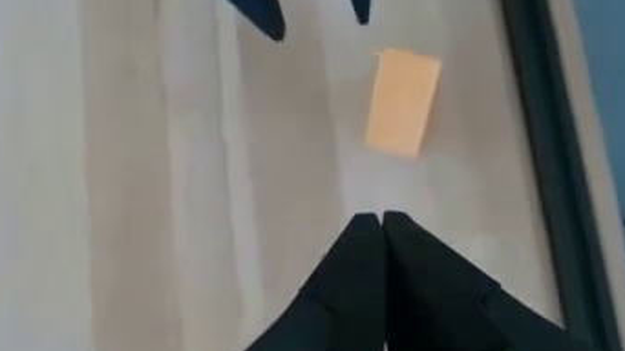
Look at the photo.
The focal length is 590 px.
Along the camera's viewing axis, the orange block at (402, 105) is 319 mm out.
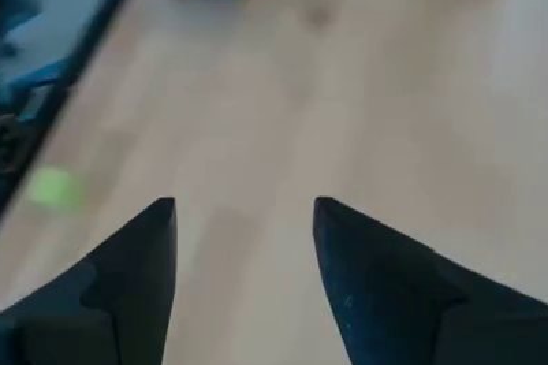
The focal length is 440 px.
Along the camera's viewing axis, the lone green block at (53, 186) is 378 mm out.
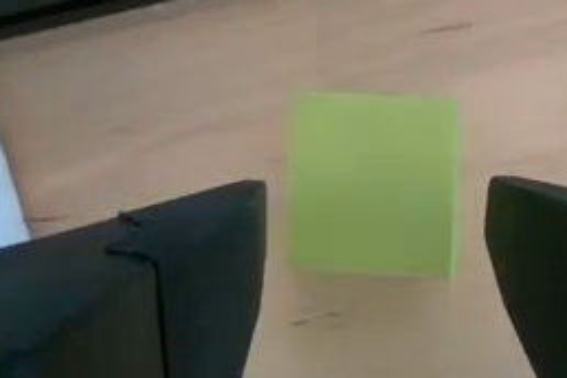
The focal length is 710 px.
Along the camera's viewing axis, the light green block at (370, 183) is 118 mm out.
